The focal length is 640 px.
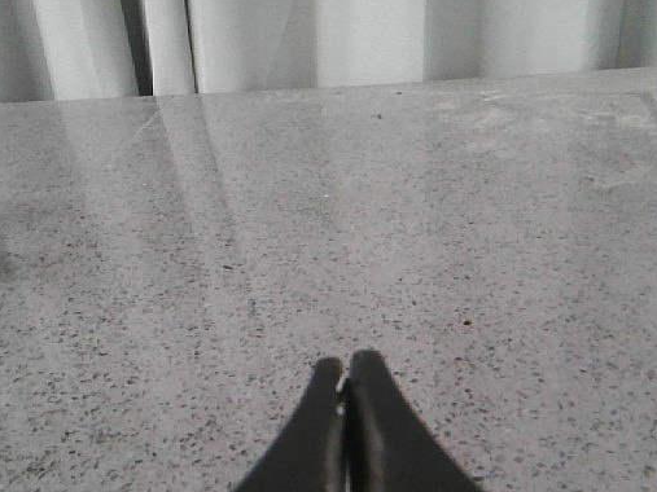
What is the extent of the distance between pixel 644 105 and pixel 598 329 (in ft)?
1.10

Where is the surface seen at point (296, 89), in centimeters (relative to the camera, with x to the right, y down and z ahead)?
(-3.3, -15.7, 64.1)

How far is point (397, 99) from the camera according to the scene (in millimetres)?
589

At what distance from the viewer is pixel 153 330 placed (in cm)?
28.2

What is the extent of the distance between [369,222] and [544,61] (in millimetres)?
371

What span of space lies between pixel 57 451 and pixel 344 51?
502 mm

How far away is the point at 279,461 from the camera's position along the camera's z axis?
8.0cm

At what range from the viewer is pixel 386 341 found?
0.860ft

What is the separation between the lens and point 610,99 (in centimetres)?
54.0

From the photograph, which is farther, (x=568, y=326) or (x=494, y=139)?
(x=494, y=139)

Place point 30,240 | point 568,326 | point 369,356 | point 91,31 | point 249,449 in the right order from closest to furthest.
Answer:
1. point 369,356
2. point 249,449
3. point 568,326
4. point 30,240
5. point 91,31

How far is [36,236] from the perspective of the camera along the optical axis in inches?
14.80

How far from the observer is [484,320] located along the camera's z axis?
270 mm

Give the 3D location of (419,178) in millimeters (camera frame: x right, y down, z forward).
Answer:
(60, -45, 417)

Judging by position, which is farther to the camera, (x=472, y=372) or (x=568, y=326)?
(x=568, y=326)

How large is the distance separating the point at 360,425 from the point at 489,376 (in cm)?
16.2

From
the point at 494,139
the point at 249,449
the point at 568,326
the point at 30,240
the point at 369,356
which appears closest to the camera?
the point at 369,356

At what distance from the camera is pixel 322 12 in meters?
0.62

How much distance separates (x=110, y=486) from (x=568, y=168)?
33.0 centimetres

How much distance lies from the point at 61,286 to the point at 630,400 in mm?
259

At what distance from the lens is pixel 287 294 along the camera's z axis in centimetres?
30.0

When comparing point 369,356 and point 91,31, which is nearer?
point 369,356

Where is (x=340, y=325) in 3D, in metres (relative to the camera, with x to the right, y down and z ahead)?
(0.005, 0.034, 0.275)
